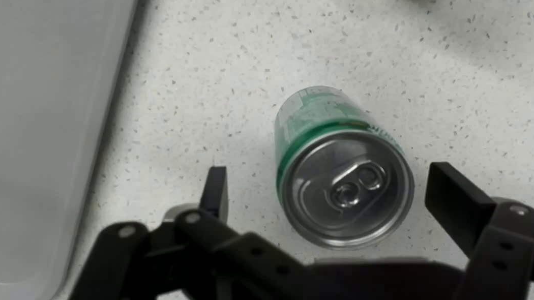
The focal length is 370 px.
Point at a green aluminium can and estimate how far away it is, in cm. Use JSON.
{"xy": [346, 182], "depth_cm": 15.0}
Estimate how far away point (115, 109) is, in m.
0.251
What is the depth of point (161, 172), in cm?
26.3
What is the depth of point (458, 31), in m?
0.230
